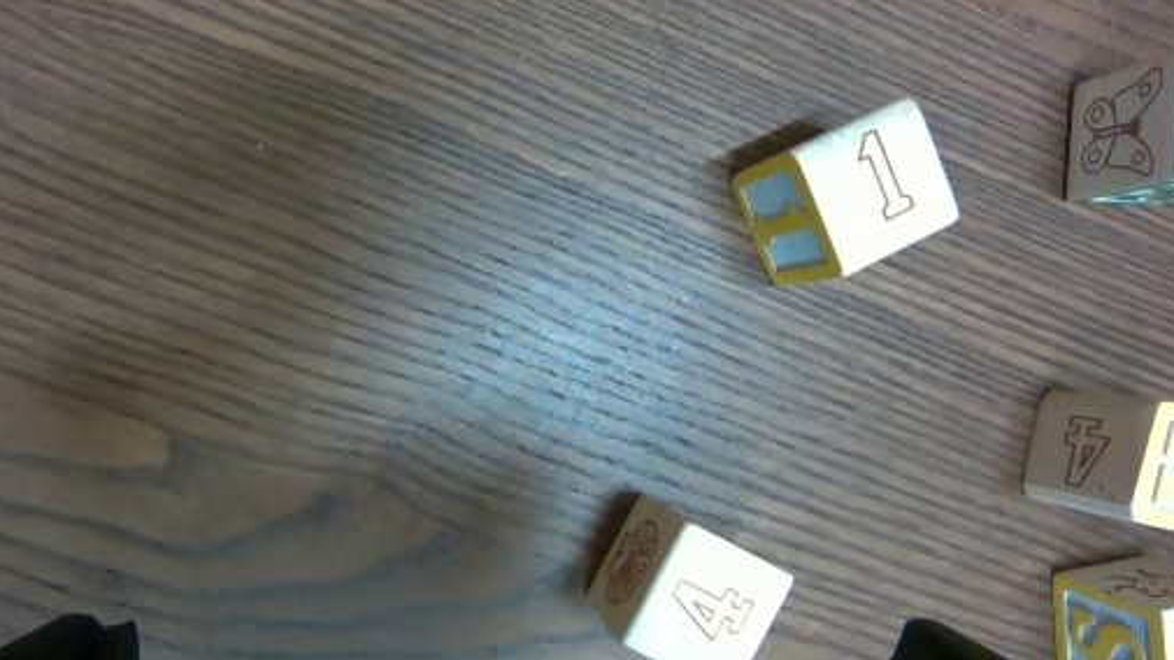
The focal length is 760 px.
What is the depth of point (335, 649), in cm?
18.3
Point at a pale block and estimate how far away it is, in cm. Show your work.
Location: (689, 593)
Opposite edges: (607, 555), (761, 638)
Apparent size = sqrt((761 - 607)^2 + (638 - 555)^2) = 175 px
Actual size: about 3.9 cm
Distance from the camera = focal length * actual size / apparent size = 760 * 3.9 / 175 = 16.9 cm
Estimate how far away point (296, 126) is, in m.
0.173
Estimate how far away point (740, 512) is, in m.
0.195
